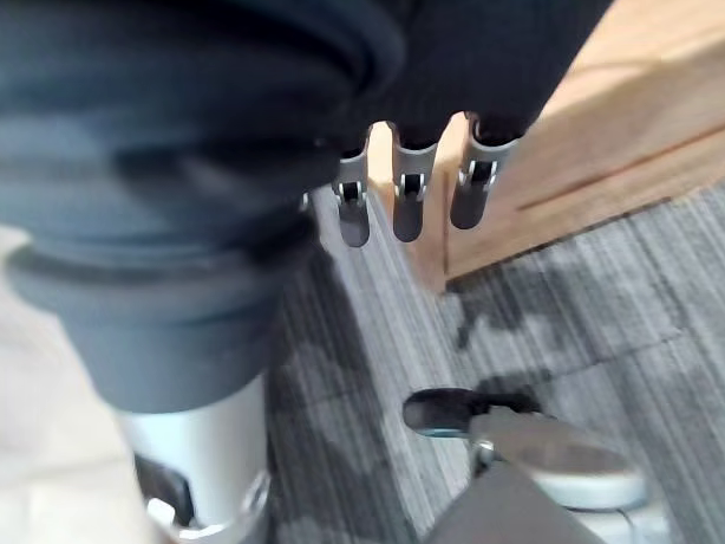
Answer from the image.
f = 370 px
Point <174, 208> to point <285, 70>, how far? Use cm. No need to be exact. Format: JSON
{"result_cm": 3}

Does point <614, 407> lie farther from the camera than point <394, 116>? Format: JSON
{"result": true}

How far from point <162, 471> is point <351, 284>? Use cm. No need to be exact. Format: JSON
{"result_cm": 56}

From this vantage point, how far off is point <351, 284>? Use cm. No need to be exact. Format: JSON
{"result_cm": 71}

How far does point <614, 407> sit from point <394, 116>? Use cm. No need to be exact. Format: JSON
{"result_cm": 68}

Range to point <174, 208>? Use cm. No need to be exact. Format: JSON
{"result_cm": 7}

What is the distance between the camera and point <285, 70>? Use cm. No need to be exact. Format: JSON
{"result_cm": 6}

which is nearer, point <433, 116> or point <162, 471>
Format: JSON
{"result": "point <433, 116>"}

